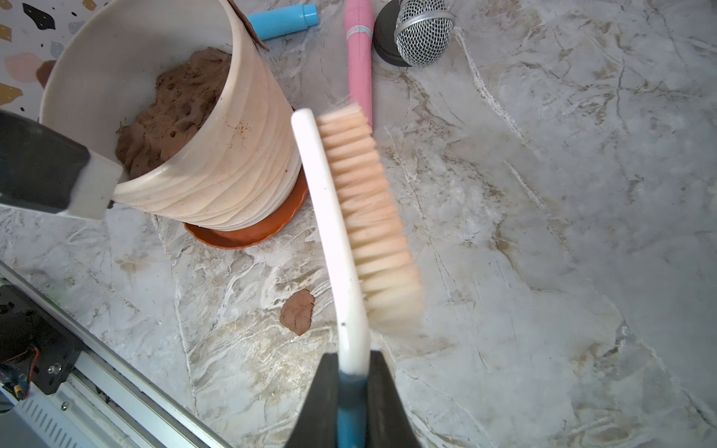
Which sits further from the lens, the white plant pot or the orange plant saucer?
the orange plant saucer
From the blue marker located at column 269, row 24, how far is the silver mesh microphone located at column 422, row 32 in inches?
12.3 inches
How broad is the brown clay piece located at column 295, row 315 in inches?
1.5 inches
